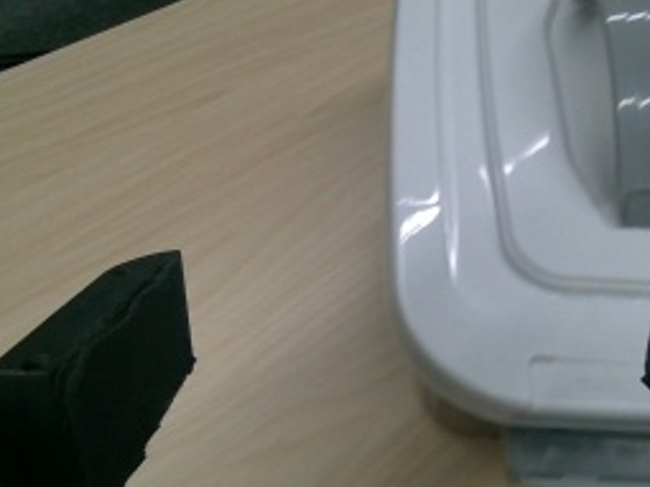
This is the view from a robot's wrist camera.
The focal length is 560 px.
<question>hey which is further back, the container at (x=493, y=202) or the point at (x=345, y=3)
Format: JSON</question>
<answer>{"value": "point at (x=345, y=3)"}</answer>
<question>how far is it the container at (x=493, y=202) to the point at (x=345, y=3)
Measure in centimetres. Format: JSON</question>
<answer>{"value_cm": 31.1}</answer>
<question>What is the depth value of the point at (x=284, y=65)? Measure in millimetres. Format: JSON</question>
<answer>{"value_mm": 411}</answer>
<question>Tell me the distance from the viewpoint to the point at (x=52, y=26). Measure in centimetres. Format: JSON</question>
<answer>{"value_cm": 148.4}</answer>
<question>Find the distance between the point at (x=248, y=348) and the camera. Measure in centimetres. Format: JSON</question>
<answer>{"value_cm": 29.6}</answer>
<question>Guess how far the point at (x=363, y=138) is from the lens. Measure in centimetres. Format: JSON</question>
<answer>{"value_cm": 36.8}</answer>
